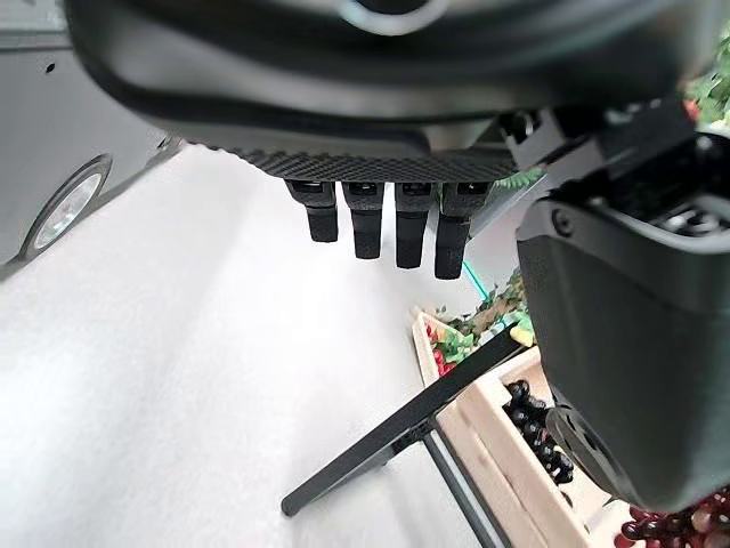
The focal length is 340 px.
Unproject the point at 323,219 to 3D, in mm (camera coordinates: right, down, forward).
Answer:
(-25, -29, 149)

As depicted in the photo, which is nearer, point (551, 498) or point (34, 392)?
point (551, 498)

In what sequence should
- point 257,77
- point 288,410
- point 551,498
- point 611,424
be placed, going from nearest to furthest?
1. point 257,77
2. point 611,424
3. point 551,498
4. point 288,410

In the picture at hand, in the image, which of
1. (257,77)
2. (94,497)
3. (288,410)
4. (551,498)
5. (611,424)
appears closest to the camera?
(257,77)

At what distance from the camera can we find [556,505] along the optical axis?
31.2cm

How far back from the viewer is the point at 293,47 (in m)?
0.044

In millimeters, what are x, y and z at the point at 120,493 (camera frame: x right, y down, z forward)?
(-327, 260, 431)

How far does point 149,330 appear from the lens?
618 millimetres

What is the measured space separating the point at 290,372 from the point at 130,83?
2.639ft

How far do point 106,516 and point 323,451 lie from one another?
370 mm

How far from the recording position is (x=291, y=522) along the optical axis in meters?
0.558

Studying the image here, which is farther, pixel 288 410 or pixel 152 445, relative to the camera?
pixel 288 410

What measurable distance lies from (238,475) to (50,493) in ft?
0.767

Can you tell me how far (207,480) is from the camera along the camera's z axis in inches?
20.30

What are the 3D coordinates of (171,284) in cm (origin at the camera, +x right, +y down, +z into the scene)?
(-43.6, -0.3, 72.1)

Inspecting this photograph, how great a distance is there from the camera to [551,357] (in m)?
0.080

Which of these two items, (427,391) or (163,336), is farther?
(163,336)

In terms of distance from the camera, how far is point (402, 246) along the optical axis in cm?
19.2

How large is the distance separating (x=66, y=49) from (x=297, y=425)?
0.648m

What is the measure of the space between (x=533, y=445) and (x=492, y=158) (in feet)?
1.363

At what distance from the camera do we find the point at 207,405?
59.6 centimetres

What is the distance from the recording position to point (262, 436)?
2.074 ft

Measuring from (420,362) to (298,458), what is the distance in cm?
71.7
